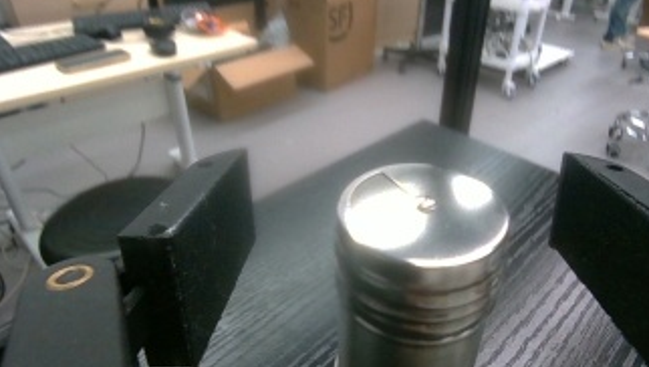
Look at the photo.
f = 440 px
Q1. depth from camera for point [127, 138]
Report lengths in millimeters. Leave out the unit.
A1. 2112

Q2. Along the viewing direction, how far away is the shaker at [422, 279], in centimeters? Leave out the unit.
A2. 8.9

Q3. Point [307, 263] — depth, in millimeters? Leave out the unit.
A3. 501

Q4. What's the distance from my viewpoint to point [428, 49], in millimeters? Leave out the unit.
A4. 3002

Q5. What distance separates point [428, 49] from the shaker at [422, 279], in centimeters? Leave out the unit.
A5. 315.0

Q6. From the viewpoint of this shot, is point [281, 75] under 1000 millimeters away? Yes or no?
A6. No.

